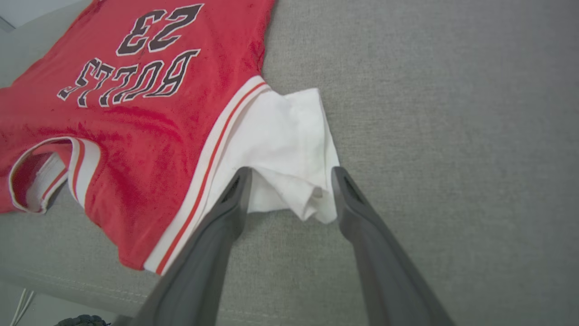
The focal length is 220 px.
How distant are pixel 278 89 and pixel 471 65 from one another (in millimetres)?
151

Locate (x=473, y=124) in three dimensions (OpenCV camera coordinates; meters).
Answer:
(0.127, -0.025, 0.147)

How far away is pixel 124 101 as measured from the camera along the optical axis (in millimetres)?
203

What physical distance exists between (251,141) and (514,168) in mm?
172

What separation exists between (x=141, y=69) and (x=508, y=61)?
0.33 m

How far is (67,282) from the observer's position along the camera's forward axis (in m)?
0.16

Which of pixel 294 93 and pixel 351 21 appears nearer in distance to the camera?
pixel 294 93

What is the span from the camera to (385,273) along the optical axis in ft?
0.21

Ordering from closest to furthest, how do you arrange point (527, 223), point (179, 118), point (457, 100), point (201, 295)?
point (201, 295)
point (527, 223)
point (457, 100)
point (179, 118)

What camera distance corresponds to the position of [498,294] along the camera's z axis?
113 mm

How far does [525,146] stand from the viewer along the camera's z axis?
5.34 inches

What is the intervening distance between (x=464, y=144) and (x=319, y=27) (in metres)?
0.15

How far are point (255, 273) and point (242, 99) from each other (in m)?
0.12

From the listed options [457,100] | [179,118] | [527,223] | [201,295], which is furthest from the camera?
[179,118]

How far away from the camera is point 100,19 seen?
0.991ft

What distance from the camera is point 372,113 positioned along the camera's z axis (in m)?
0.16

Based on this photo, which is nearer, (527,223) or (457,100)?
(527,223)

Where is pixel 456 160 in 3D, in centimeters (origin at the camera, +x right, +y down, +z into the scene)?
(11.0, 0.0, 14.1)

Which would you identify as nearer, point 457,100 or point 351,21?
point 457,100

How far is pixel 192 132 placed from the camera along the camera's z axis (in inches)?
6.96

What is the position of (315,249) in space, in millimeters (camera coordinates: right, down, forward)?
(18, 57, 141)

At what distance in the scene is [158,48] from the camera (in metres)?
0.23

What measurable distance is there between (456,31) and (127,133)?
0.29m
